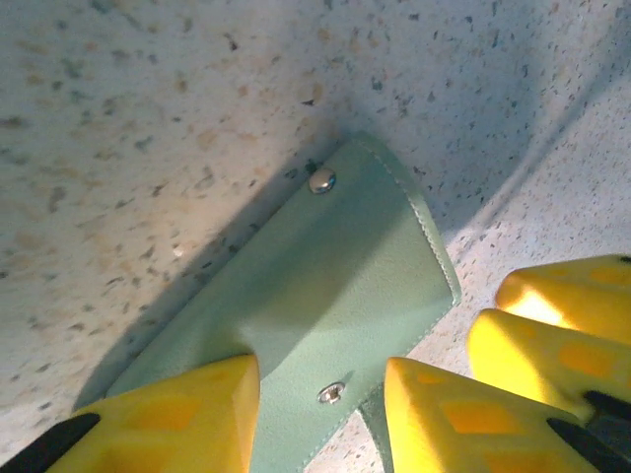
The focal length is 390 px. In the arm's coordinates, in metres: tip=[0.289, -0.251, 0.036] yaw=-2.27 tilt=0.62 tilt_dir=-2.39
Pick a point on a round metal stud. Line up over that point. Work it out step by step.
Round metal stud: pixel (322, 179)
Going straight down, the gripper lands at: (301, 354)
Offset right in the picture ≈ 0.013 m
Offset up in the picture ≈ 0.042 m
Picture right, in the arm's axes = (cos(yaw), sin(yaw)) = (cos(-2.27), sin(-2.27)) = (-0.644, -0.765)
Picture up, in the arm's axes = (-sin(yaw), cos(yaw)) = (0.765, -0.644)
Move = offset right × picture right + offset up × picture up = 0.013 × (-0.644, -0.765) + 0.042 × (0.765, -0.644) = (0.024, -0.037) m
Target = tip + move = (0.289, -0.251) + (0.024, -0.037) = (0.313, -0.288) m
Length of the move = √(0.024² + (-0.037)²) = 0.044 m
Already lined up (within 0.02 m)? 0.044 ≥ 0.02, so no
